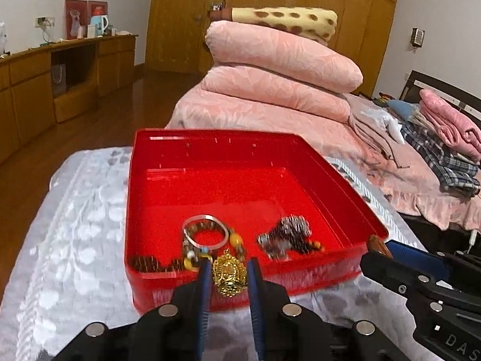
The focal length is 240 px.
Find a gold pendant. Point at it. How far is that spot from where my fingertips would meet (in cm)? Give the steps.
Where the fingertips would meet: pixel (228, 265), depth ≈ 13.1 cm
Gold pendant: pixel (229, 272), depth ≈ 12.8 cm
Forward = object depth - fingertip depth = 12.8 - 13.1 = -0.3 cm
Right of the fingertips ≈ 0.1 cm
Down from the fingertips ≈ 0.3 cm
Straight-line distance = √(forward² + right² + down²) = √((-0.3)² + 0.1² + 0.3²) = 0.4 cm
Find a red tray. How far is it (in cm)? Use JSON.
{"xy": [249, 179], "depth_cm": 36.6}
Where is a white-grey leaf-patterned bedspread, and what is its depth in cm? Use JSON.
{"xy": [67, 281], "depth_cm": 18.3}
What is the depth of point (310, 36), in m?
0.790
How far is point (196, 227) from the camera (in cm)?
26.0
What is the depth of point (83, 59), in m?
1.576
